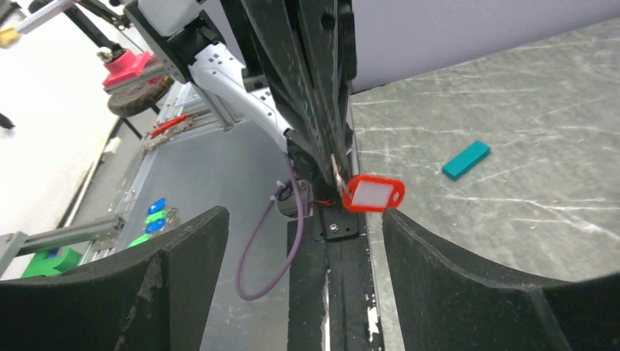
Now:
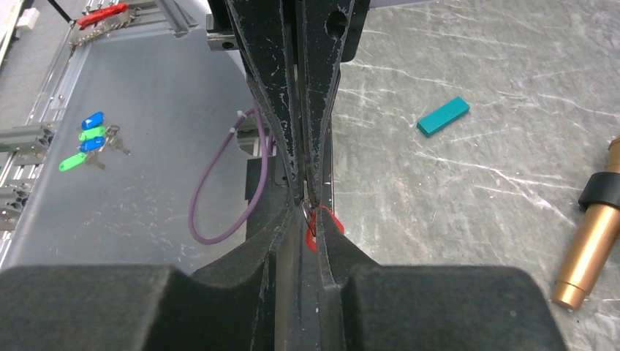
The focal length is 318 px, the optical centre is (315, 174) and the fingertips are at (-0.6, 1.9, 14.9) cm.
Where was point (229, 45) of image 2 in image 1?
[259, 85]
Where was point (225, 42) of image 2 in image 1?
[256, 82]
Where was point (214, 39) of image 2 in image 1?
[248, 81]
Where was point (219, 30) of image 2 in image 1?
[251, 75]
